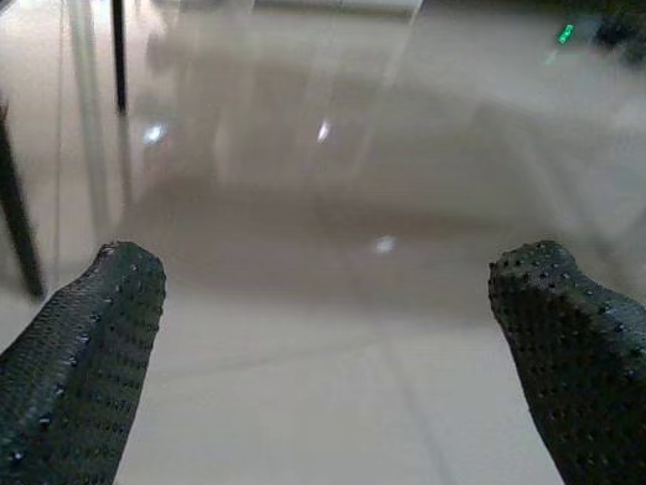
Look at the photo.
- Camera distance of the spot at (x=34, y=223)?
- 87.9 cm
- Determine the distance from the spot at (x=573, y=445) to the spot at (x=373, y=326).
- 84.2 cm
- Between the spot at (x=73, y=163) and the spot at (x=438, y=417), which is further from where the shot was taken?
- The spot at (x=73, y=163)
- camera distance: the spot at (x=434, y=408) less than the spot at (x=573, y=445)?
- No
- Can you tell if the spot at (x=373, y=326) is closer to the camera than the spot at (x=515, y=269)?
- No
